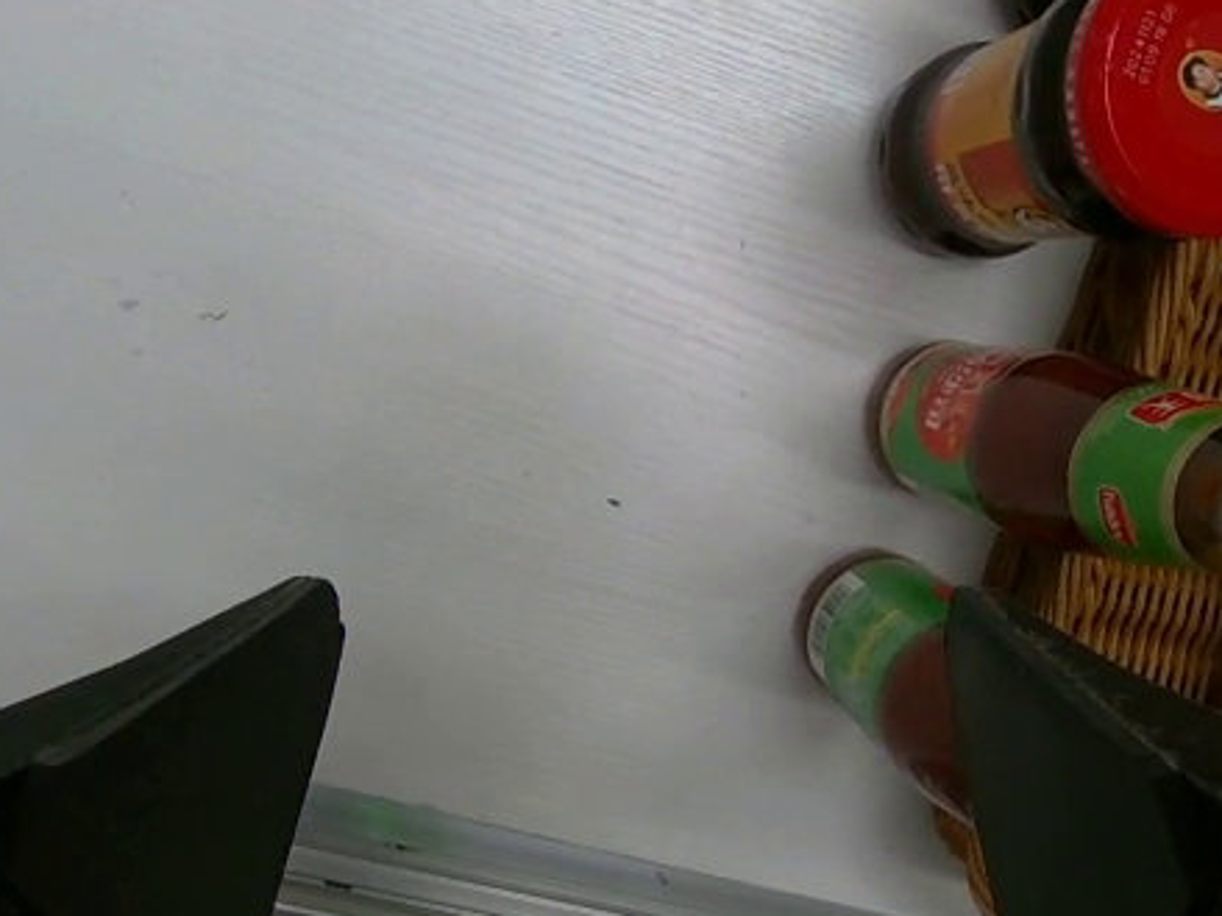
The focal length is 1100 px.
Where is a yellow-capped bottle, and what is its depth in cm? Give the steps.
Position in the image: (1081, 455)
Edges: (1128, 558), (1171, 385)
Size in the image = √((1171 − 1128)² + (558 − 385)²) = 178 px
Real size ≈ 3.9 cm
Distance = focal length × real size / size in the image = 1100 × 3.9 / 178 = 24.1 cm
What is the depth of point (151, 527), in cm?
34.0
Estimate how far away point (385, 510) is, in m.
0.350
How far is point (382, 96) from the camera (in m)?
0.330
